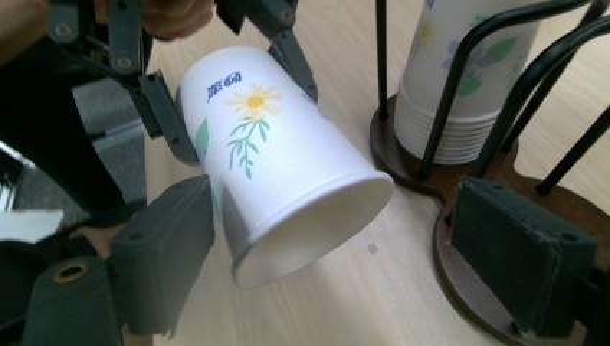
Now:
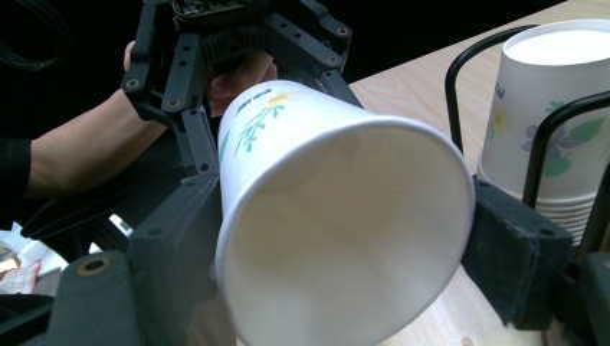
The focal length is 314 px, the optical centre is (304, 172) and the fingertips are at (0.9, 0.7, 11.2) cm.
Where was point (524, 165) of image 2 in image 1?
[441, 83]
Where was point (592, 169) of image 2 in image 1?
[498, 89]
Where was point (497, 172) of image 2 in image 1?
[416, 90]
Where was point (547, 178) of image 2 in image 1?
[459, 97]
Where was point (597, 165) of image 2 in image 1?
[503, 85]
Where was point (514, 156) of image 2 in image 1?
[433, 74]
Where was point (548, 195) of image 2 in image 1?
[457, 114]
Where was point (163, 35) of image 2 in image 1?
out of view
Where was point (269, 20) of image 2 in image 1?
out of view
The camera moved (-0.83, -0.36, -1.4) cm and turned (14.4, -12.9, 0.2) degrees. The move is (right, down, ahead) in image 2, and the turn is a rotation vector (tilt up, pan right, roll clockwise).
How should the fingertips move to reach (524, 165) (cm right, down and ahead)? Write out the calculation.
Same point in image 1: (441, 83)
Lens distortion: small
Without the rotation = (441, 83) rotated by (-14.4, 12.9, -0.2) degrees = (528, 158)
Disparity in y = 158 - 165 = -7 px, too small to triangulate
Depth by eye ≈ 17.5 cm
Right of the camera = (x - centre x) * depth / focal length = (524 - 304) * 17.5 / 314 = 12.3 cm
Down from the camera = (y - centre y) * depth / focal length = (165 - 172) * 17.5 / 314 = -0.4 cm
From the fingertips = (right, down, depth) - fingertips = (12.3, -0.4, 17.5) - (0.9, 0.7, 11.2) = (11.4, -1.1, 6.3) cm
Would closing now pinch that exact spot? no
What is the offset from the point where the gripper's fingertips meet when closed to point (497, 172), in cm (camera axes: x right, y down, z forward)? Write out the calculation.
Same point in image 1: (416, 90)
Lens distortion: small
Without the rotation = (416, 90) rotated by (-14.4, 12.9, -0.2) degrees = (498, 166)
Disparity in y = 166 - 172 = -6 px, too small to triangulate
Depth by eye ≈ 19.3 cm
Right of the camera = (x - centre x) * depth / focal length = (497 - 304) * 19.3 / 314 = 11.9 cm
Down from the camera = (y - centre y) * depth / focal length = (172 - 172) * 19.3 / 314 = 0.0 cm
From the fingertips = (right, down, depth) - fingertips = (11.9, 0.0, 19.3) - (0.9, 0.7, 11.2) = (11.0, -0.7, 8.1) cm
Would closing now pinch that exact spot? no
